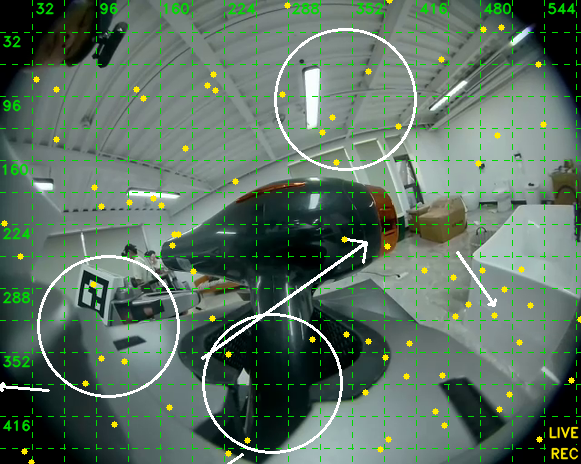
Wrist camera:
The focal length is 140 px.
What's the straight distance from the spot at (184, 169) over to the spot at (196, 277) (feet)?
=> 9.7 ft
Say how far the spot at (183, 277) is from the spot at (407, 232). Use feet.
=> 20.1 ft
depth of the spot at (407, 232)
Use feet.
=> 8.8 ft
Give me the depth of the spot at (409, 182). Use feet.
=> 9.9 ft
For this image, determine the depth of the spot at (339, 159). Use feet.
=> 10.2 ft
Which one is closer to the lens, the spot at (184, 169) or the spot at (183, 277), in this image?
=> The spot at (184, 169)
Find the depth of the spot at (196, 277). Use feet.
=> 11.5 ft
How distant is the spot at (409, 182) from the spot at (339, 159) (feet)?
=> 7.1 ft
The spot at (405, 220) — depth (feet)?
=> 8.8 ft
